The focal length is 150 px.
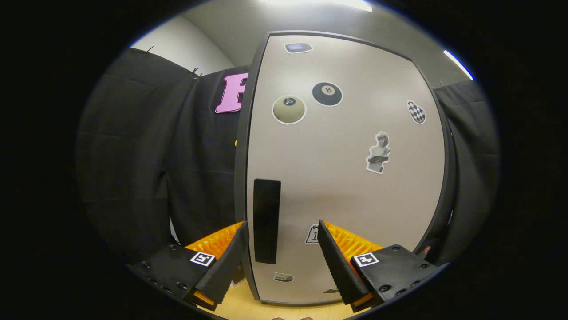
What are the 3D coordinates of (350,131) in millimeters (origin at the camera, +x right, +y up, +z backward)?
(76, 47, -160)

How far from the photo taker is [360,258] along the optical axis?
6.1cm

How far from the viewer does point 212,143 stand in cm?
72.5

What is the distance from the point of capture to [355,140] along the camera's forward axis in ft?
0.526

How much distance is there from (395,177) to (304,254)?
175 mm

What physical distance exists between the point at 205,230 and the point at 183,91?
1.144m

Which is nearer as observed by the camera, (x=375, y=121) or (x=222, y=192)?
(x=375, y=121)

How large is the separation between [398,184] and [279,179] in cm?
16.5

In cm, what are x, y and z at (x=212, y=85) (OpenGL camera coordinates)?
(-52.8, 64.7, -76.7)

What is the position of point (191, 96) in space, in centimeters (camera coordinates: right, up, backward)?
(-69.7, 57.8, -76.5)

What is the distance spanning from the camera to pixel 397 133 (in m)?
0.156

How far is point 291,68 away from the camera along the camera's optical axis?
16.1 centimetres

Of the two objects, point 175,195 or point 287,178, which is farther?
point 175,195

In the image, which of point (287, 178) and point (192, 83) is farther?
point (192, 83)

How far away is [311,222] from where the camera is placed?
16.5 cm

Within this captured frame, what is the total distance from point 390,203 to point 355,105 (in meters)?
0.159

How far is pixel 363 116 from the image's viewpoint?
15.9 cm

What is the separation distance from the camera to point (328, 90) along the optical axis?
6.29 inches

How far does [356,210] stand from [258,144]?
0.154 metres

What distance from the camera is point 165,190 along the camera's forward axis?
66.8 cm

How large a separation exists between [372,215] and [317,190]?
3.53 inches
